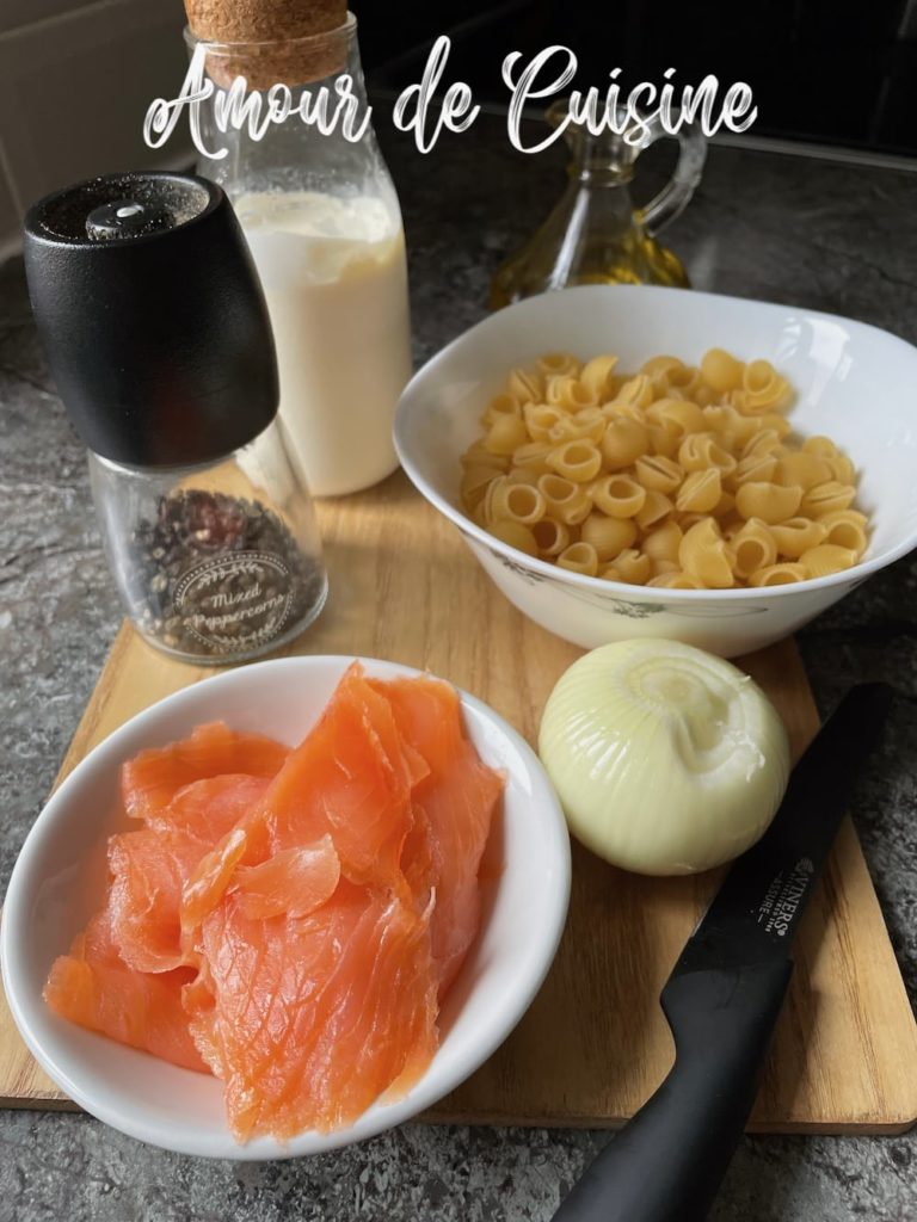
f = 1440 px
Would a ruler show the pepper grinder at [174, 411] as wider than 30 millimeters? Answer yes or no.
yes
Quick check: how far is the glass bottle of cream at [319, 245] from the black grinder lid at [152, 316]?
approximately 10.6 centimeters
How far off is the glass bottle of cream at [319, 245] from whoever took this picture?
approximately 51.2 centimeters
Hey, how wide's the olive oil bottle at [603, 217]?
approximately 11.7 centimeters
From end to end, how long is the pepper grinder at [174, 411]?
approximately 15.5 centimeters
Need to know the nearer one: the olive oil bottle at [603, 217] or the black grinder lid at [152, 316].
the black grinder lid
